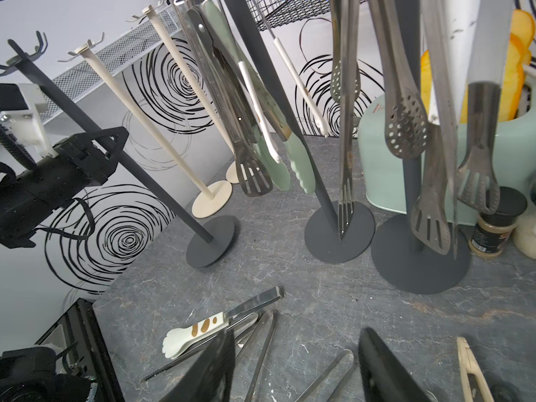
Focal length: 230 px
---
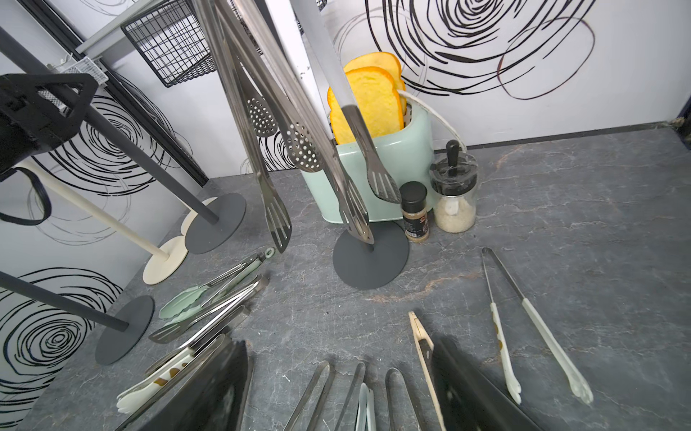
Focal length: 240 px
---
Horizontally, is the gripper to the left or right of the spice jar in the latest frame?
left
